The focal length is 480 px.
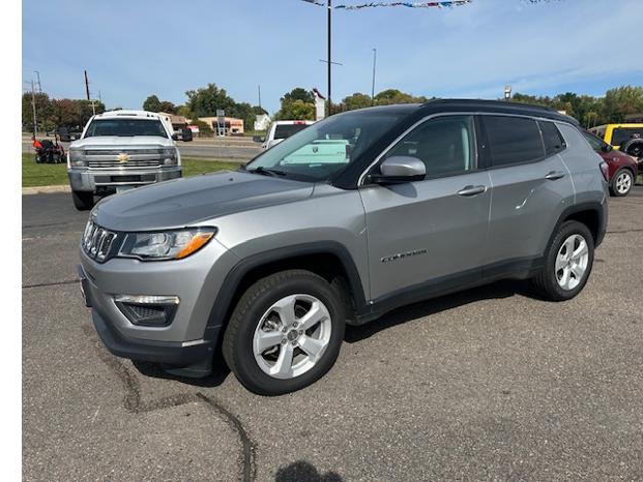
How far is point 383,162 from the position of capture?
9.61ft

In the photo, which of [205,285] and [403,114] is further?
[403,114]

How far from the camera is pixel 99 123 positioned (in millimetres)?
9965

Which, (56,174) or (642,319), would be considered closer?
(642,319)

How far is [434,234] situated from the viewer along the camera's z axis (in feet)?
10.7

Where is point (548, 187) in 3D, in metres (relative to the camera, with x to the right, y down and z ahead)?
(1.90, -0.45, 3.91)

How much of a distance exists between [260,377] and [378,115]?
6.92ft

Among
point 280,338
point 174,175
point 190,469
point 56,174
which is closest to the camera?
point 190,469

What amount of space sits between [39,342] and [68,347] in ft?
0.84

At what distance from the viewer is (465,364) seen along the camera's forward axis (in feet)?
10.5

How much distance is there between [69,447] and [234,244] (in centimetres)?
132

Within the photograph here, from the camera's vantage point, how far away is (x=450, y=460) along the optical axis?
2.31 m

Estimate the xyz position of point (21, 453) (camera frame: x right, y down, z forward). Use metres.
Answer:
(-1.50, 1.07, 2.47)

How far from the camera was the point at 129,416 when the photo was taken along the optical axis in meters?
2.74

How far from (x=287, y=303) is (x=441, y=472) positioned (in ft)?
3.92

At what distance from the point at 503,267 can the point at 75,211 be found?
8.69 metres

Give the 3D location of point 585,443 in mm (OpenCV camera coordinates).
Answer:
(1361, 1044, 2400)

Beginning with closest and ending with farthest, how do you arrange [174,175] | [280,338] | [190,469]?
[190,469], [280,338], [174,175]

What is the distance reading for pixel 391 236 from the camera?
10.0ft

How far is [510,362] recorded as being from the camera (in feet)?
10.6

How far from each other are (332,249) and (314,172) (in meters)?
0.71

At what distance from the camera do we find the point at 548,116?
4232mm

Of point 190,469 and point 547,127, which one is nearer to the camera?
point 190,469
